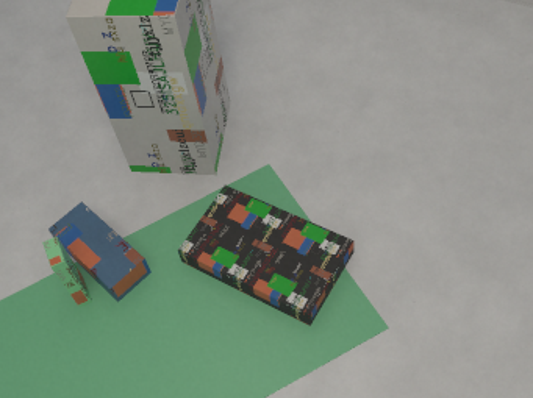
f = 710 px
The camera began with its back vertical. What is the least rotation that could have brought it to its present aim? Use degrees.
Around 55°
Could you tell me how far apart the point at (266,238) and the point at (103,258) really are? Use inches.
Around 7.3 inches
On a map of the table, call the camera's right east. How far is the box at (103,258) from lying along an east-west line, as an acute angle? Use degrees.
Around 44°
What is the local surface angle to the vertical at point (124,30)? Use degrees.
Around 0°
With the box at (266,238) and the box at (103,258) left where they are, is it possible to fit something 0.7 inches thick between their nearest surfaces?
Yep
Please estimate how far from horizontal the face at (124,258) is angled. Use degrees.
Around 0°
